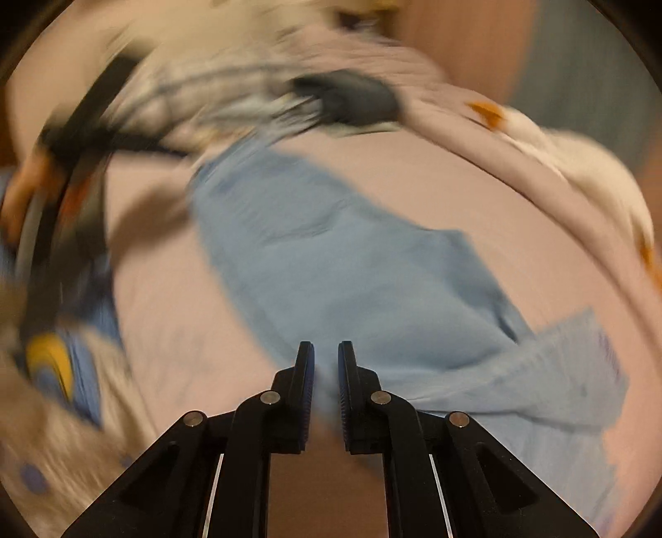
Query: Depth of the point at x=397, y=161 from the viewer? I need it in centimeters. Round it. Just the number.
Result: 35
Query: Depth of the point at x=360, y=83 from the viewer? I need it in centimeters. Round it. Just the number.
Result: 39
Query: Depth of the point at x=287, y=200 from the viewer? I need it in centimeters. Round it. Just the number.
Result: 21
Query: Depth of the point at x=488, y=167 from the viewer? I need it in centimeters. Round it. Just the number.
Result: 42
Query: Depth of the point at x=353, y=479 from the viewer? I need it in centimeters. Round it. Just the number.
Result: 10
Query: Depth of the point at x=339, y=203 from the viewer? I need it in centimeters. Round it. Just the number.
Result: 21
